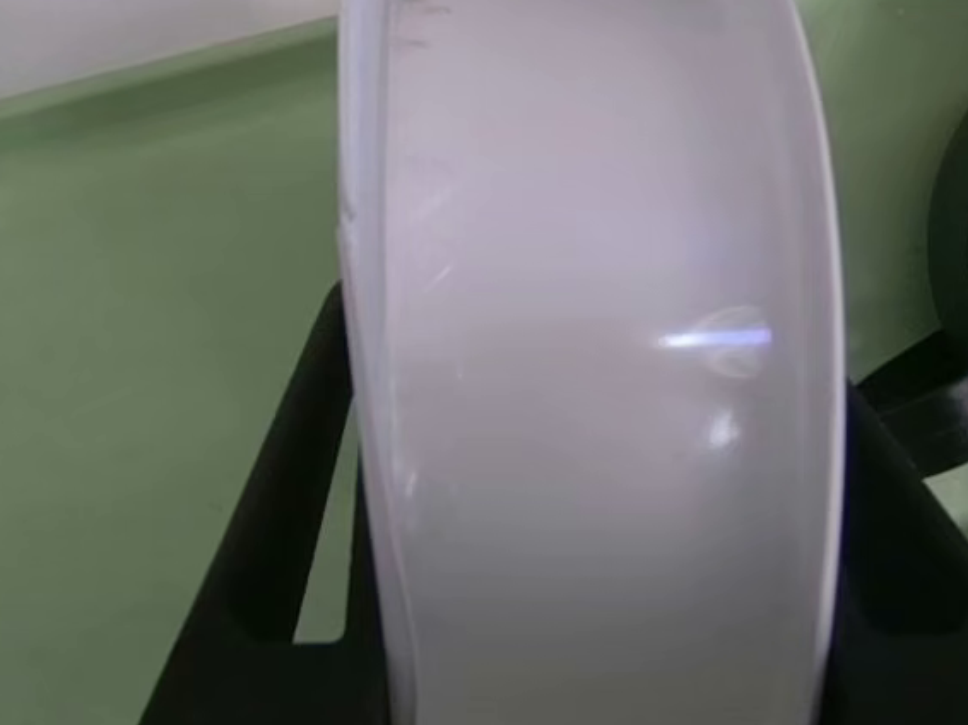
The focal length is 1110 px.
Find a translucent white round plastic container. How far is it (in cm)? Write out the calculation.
Pixel: (584, 156)
Endpoints: (357, 399), (844, 396)
Apparent size = √((844 − 357)² + (399 − 396)²) = 487 px
Actual size ≈ 3.5 cm
Distance from the camera = focal length × actual size ÷ apparent size = 1110 × 3.5 ÷ 487 = 8.0 cm
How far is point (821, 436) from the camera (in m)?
0.079
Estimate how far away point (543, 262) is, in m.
0.081
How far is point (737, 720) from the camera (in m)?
0.082
